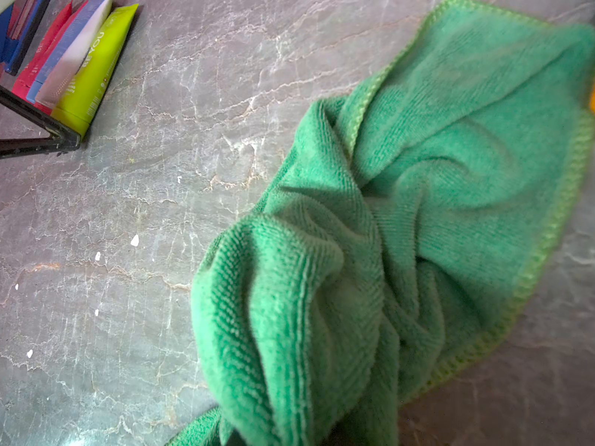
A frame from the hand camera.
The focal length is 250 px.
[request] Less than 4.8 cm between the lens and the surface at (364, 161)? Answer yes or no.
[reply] No.
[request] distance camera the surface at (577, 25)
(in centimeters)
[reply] 9.1 cm.
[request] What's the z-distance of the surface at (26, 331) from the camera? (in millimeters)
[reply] 242 mm.
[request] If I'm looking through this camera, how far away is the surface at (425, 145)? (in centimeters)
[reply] 10.5 cm.
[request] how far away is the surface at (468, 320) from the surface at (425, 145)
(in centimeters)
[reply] 6.7 cm.
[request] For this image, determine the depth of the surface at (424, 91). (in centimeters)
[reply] 10.3 cm.
